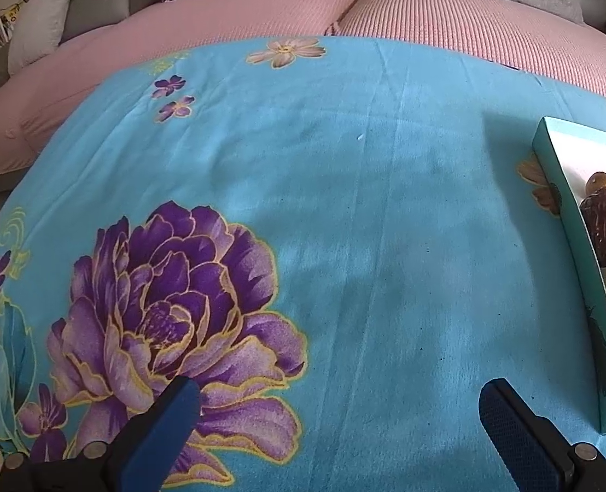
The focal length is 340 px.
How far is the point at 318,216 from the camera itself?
20.3 centimetres

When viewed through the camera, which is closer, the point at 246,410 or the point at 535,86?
the point at 246,410

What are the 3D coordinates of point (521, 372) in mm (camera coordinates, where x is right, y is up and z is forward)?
(109, -62, 134)

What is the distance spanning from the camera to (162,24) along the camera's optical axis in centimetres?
53.2

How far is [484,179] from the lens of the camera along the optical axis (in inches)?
8.21

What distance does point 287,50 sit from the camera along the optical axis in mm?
341

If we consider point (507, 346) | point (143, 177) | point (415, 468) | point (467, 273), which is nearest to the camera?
point (415, 468)

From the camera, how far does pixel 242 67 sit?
1.083 feet

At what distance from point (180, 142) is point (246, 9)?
1.351ft

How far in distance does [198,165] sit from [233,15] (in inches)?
16.83

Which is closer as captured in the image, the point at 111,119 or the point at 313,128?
the point at 313,128

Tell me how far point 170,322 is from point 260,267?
6.0 cm

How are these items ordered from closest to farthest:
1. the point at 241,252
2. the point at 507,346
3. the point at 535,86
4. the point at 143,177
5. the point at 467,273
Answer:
the point at 507,346
the point at 467,273
the point at 241,252
the point at 143,177
the point at 535,86

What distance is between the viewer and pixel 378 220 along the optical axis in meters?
0.196

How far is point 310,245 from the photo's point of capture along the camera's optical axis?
191mm

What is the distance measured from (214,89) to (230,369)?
27.4cm

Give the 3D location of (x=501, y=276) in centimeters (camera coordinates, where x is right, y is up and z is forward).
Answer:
(11.2, -1.5, 16.5)

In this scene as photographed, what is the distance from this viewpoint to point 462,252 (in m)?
0.177

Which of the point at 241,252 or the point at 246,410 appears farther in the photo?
the point at 241,252

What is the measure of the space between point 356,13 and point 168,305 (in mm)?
550

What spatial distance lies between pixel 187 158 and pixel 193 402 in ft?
0.670

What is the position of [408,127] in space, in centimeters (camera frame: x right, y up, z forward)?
(8.1, 9.6, 24.6)

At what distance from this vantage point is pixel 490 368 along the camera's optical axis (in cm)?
13.8
